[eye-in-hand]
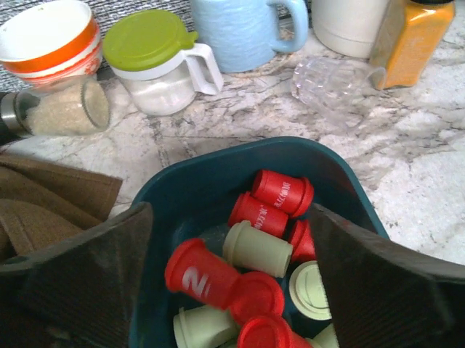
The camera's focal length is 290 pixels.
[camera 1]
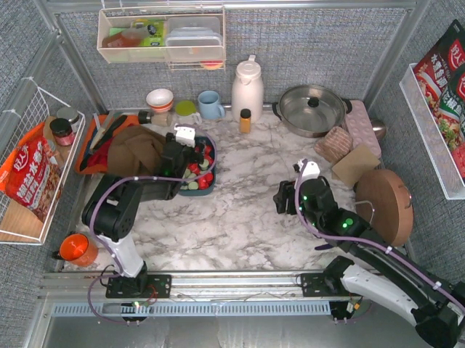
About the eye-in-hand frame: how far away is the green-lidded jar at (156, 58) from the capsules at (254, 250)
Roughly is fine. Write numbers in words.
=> Nineteen centimetres.
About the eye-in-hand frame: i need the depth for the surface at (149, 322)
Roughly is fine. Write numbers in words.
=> Eighteen centimetres.
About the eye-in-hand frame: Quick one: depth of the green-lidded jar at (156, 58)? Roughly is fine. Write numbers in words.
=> Twenty-six centimetres.
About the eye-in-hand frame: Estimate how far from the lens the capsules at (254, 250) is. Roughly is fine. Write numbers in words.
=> Nineteen centimetres.
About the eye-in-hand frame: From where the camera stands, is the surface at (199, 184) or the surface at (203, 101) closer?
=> The surface at (199, 184).
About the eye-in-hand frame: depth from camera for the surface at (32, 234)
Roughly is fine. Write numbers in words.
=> Twenty centimetres.
